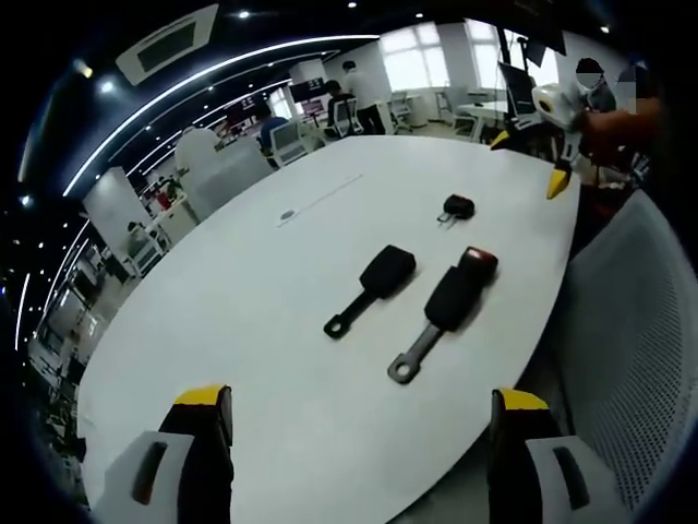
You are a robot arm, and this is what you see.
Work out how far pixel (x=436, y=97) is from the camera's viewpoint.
325.6 cm
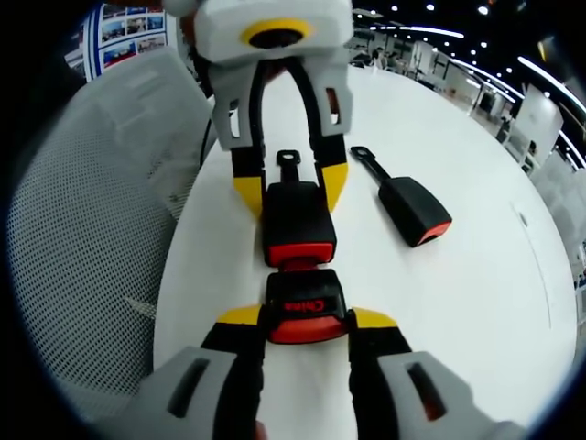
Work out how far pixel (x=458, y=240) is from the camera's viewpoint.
16.6 cm
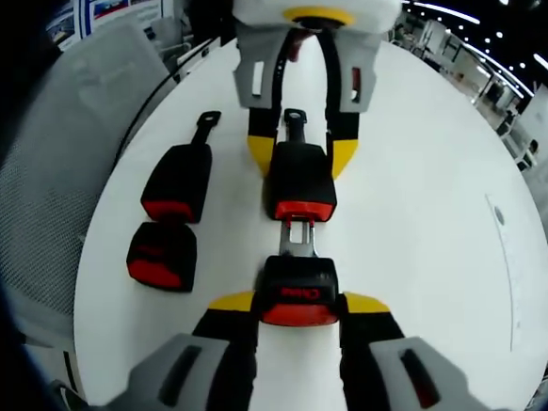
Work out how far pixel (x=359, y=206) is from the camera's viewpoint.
17.4 cm
